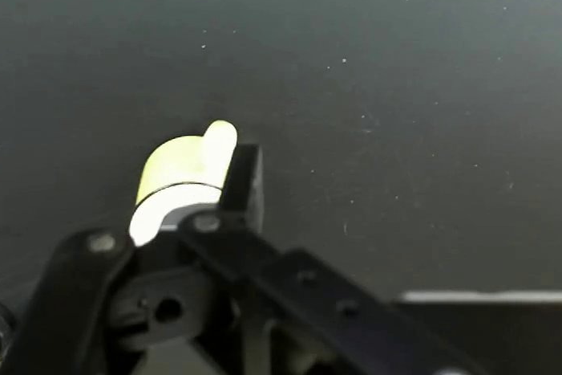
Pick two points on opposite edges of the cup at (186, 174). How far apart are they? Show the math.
Physical size ≈ 9.1 cm
Endpoints: (134, 204), (235, 147)
Size in the image = sqrt((235 - 134)^2 + (204 - 147)^2) = 116 px
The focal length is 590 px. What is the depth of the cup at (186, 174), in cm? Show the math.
Distance = focal length * physical size / size in the image = 590 * 9.1 / 116 = 46.3 cm
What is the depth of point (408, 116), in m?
0.551
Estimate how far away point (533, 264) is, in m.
0.669
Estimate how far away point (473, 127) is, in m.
0.569
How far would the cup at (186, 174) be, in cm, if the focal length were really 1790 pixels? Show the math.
Distance = focal length * physical size / size in the image = 1790 * 9.1 / 116 = 140.4 cm
